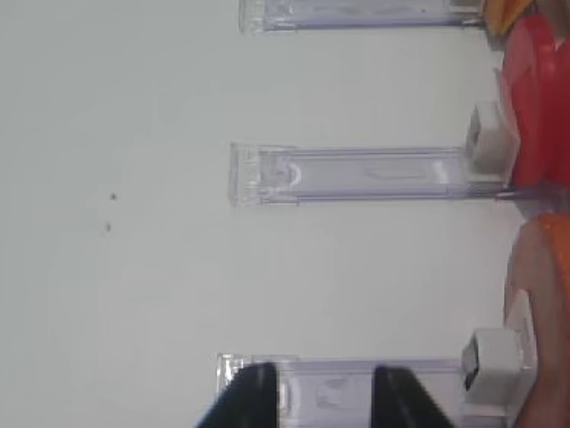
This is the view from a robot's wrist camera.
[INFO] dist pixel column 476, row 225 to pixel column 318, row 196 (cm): 7.9
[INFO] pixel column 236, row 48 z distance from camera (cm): 44.9
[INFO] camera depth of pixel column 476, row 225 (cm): 35.8
